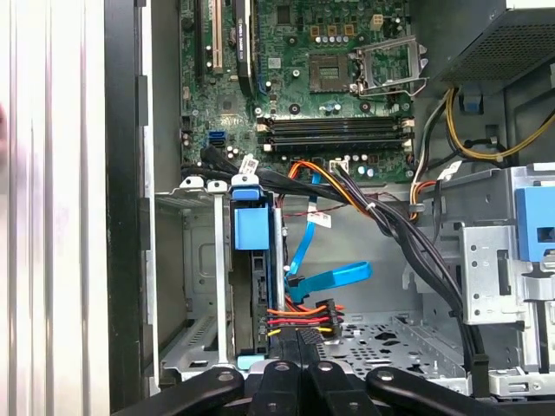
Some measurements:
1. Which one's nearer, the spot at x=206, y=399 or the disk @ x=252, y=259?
the spot at x=206, y=399
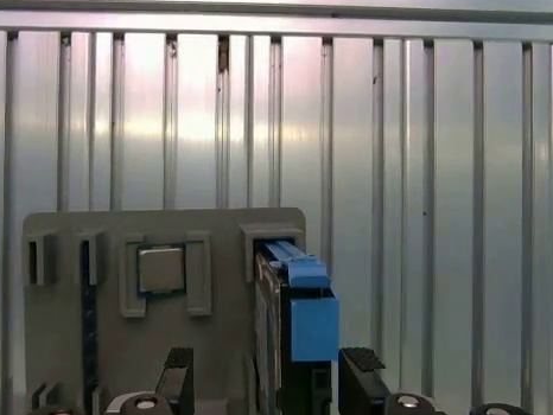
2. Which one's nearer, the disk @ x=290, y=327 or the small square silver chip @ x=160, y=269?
the disk
